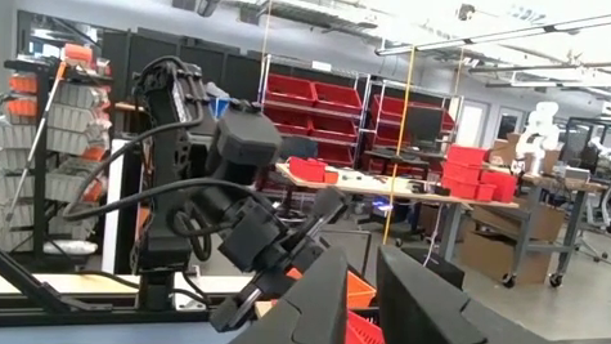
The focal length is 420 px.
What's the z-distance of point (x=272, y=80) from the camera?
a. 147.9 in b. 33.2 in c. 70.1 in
a. 147.9 in
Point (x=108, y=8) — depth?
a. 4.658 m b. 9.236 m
a. 4.658 m
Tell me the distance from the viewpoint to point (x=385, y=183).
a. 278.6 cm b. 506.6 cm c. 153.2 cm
a. 278.6 cm
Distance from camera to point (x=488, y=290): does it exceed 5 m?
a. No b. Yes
a. No
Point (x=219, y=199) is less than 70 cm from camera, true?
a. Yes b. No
a. Yes
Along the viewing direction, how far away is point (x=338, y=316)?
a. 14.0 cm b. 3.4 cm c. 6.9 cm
c. 6.9 cm
